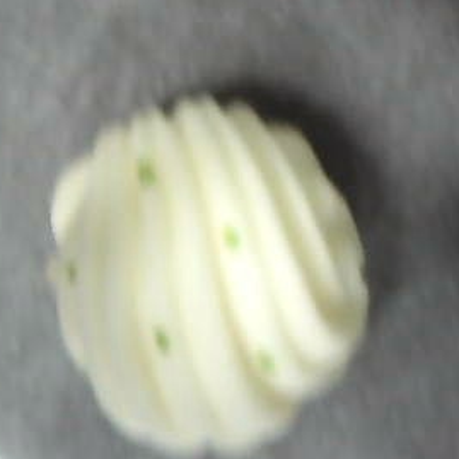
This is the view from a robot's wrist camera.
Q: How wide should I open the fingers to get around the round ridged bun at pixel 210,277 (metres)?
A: 0.053 metres
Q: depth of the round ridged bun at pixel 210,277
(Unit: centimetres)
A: 11.8 centimetres
